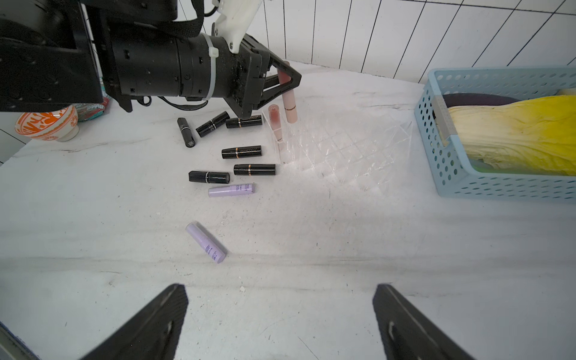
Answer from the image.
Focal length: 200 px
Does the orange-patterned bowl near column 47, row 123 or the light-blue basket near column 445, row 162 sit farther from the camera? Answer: The orange-patterned bowl lies farther out.
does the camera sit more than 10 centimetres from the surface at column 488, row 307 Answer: Yep
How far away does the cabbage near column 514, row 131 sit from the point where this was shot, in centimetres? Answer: 30.0 centimetres or so.
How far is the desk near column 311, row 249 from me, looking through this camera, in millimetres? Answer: The camera is 319 millimetres from the desk near column 311, row 249.
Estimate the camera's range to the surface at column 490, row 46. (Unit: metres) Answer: Close to 0.386 metres.
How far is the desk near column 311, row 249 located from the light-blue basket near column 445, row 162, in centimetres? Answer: I'd say 24.8 centimetres.
